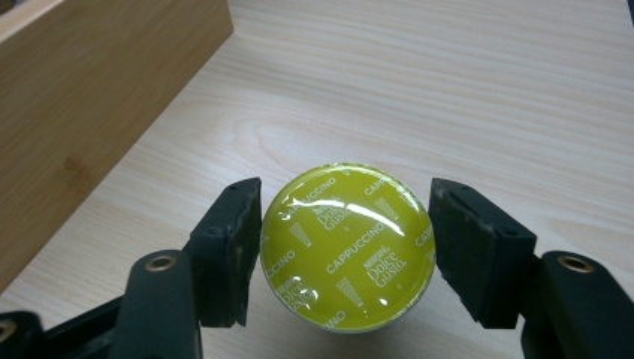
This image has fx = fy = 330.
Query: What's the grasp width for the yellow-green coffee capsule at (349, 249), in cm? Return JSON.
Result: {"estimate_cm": 5}
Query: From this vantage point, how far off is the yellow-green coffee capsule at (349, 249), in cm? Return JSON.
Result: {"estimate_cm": 8}
